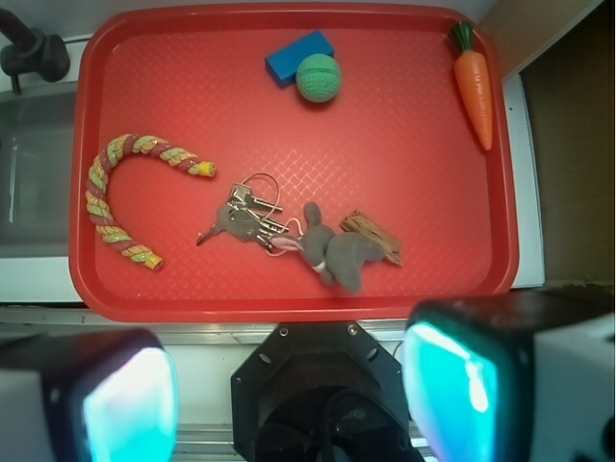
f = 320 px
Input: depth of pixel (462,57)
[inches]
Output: Its depth is about 11.3in.
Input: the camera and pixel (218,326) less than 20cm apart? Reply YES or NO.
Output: NO.
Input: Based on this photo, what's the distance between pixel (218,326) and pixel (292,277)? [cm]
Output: Somewhere around 7.9cm.
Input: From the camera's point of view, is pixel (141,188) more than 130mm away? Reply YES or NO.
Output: YES.
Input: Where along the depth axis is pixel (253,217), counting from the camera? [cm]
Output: Maybe 28.3cm.
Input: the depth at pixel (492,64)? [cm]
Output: Maybe 28.9cm.
